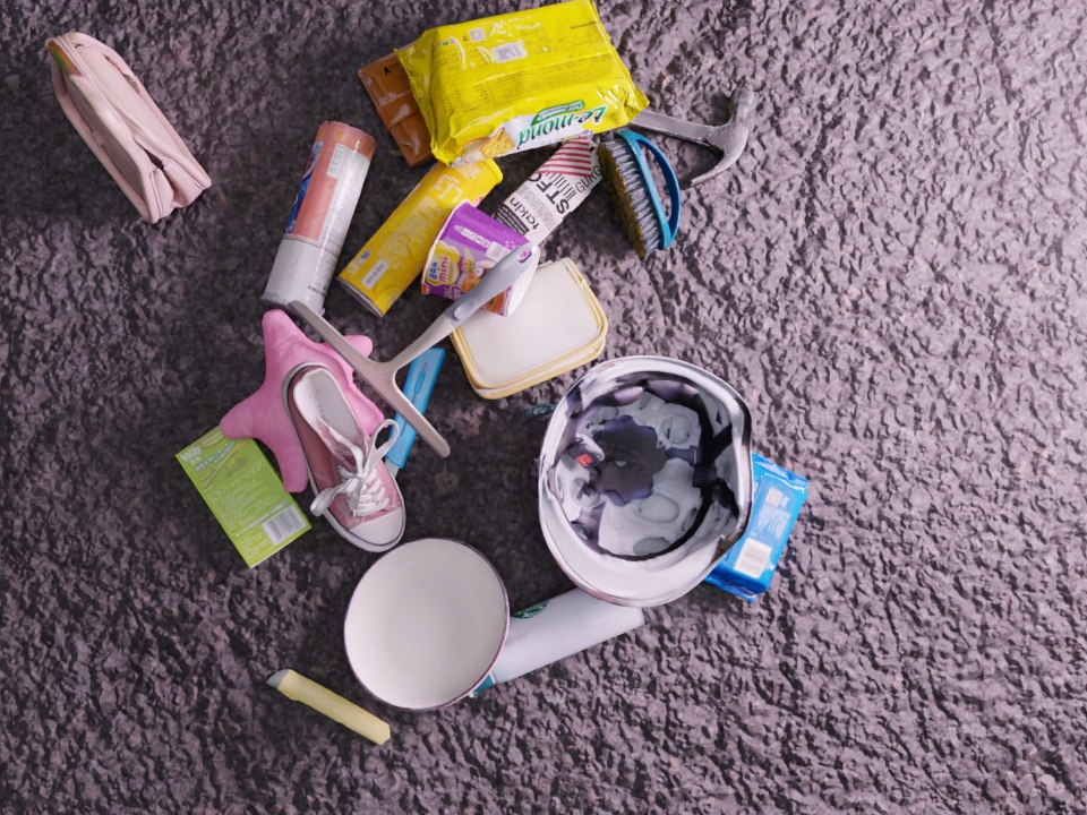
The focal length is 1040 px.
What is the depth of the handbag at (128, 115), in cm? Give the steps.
Opposite edges: (54, 36), (182, 208)
Real span across the line of sight ≈ 22.7 cm
Apparent span = √((182 − 54)² + (208 − 36)²) = 214 px
Depth = focal length × real span ÷ apparent span = 1040 × 22.7 ÷ 214 = 110.3 cm
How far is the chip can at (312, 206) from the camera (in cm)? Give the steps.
Opposite edges: (346, 123), (286, 308)
Real span across the line of sight ≈ 21.9 cm
Apparent span = √((346 − 286)² + (308 − 123)²) = 194 px
Depth = focal length × real span ÷ apparent span = 1040 × 21.9 ÷ 194 = 117.4 cm
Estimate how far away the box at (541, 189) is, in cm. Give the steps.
Opposite edges: (596, 144), (515, 231)
Real span across the line of sight ≈ 13.4 cm
Apparent span = √((596 − 515)² + (231 − 144)²) = 119 px
Depth = focal length × real span ÷ apparent span = 1040 × 13.4 ÷ 119 = 117.1 cm
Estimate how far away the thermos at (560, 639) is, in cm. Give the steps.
Opposite edges: (468, 695), (644, 621)
Real span across the line of sight ≈ 21.1 cm
Apparent span = √((644 − 468)² + (695 − 621)²) = 191 px
Depth = focal length × real span ÷ apparent span = 1040 × 21.1 ÷ 191 = 114.9 cm
